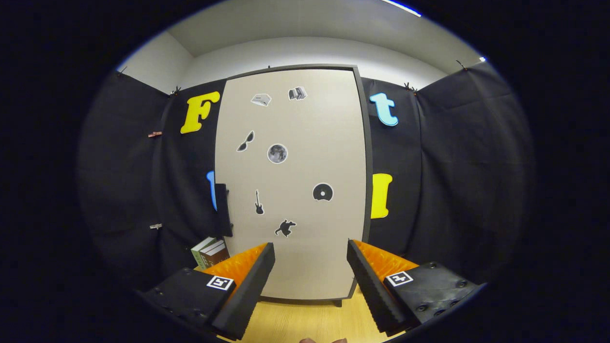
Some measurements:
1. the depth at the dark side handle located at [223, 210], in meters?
0.326 meters
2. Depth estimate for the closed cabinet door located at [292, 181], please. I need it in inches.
12.9 inches
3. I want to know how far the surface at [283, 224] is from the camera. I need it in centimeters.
33.0 centimeters
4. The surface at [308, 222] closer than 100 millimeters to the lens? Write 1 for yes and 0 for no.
0
